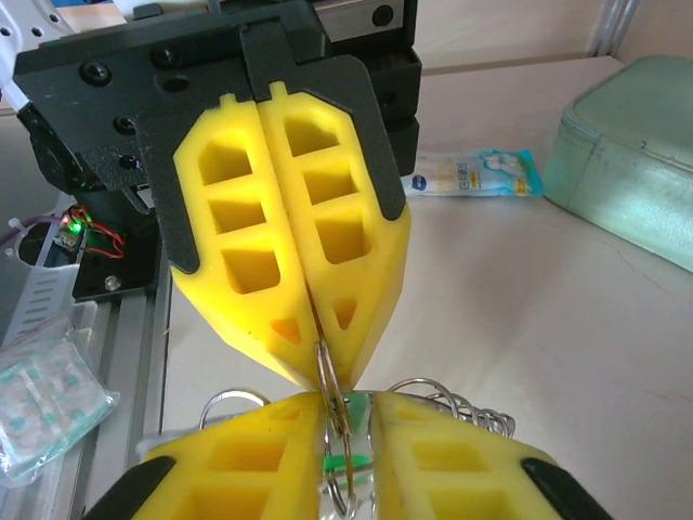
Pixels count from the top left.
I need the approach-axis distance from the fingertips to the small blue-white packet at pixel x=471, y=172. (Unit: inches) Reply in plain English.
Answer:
Something like 15.1 in.
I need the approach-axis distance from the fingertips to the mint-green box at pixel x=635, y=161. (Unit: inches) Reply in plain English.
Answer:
Something like 11.7 in.
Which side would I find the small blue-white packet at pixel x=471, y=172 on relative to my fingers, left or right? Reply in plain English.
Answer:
Easy: right.
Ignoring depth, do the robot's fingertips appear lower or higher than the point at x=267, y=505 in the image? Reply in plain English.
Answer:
The robot's fingertips are higher in the image.
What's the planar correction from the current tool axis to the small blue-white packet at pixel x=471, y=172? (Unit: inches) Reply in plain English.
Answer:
Move 5.2 in right and 2.0 in down.
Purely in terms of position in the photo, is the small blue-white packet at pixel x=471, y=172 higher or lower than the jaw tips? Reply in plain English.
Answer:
In the photo, the small blue-white packet at pixel x=471, y=172 appears higher than the jaw tips.
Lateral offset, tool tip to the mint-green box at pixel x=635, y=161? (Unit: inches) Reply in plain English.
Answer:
My estimate is 9.7 in right.
